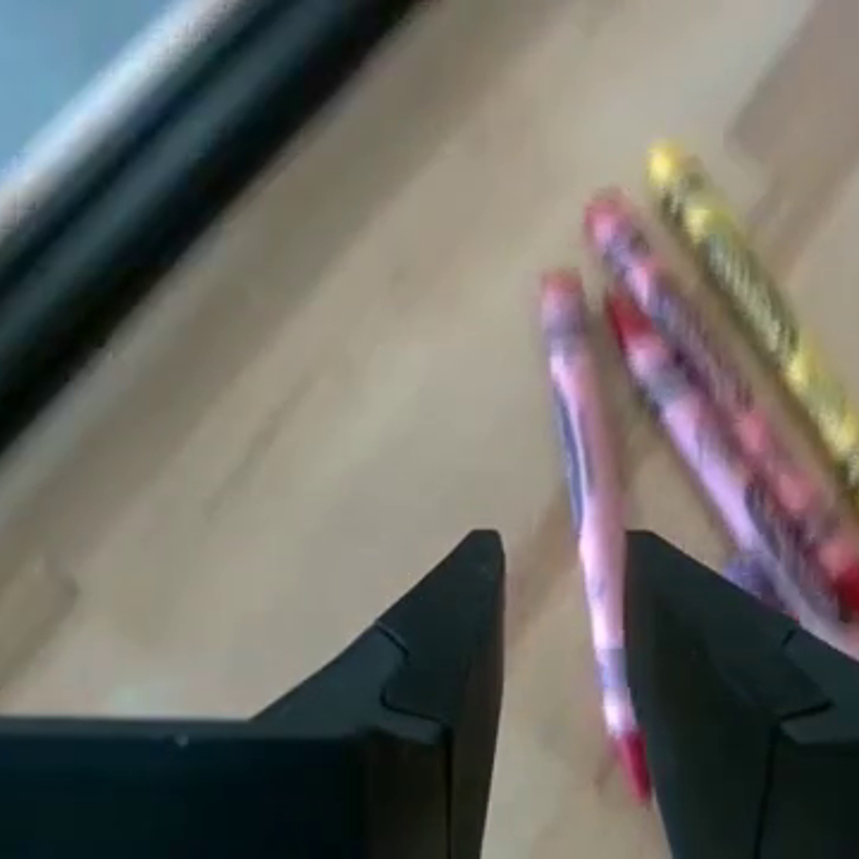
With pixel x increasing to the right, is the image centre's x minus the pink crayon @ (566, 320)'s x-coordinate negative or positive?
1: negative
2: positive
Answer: 1
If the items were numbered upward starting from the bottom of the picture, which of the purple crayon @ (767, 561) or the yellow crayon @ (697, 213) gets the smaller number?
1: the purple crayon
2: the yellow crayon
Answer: 1
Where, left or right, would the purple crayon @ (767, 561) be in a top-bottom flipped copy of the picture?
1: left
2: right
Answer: 2
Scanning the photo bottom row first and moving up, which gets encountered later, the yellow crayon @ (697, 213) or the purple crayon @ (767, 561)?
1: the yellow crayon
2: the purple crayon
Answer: 1
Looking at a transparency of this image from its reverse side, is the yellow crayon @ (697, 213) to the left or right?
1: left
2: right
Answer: 1
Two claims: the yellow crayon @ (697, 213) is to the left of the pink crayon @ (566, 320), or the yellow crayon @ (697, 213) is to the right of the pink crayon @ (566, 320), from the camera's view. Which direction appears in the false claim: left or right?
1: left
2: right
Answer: 1
